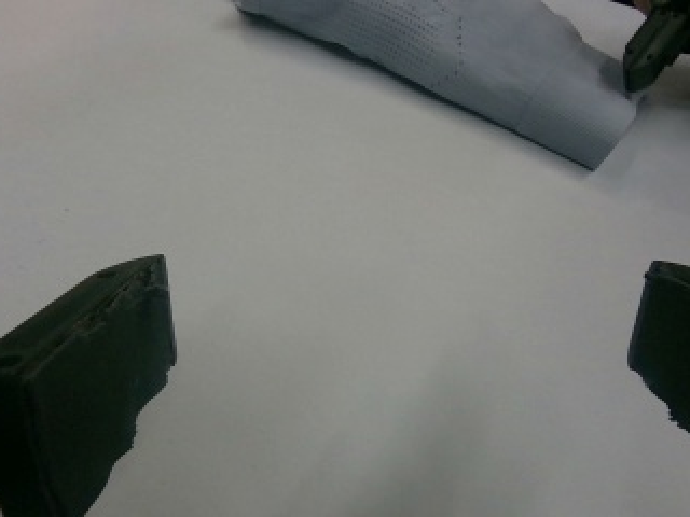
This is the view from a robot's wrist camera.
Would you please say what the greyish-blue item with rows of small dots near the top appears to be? It appears to be a piece of fabric, possibly folded or a garment.
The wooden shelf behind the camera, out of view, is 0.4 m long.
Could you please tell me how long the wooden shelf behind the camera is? 0.4 m long
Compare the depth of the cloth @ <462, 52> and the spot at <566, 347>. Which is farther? the cloth @ <462, 52>
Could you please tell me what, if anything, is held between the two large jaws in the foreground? Nothing is held between the two large foreground jaws.
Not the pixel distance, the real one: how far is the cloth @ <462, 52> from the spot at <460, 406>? around 0.218 m
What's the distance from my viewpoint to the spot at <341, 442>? around 0.148 m
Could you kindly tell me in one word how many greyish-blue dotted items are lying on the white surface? One
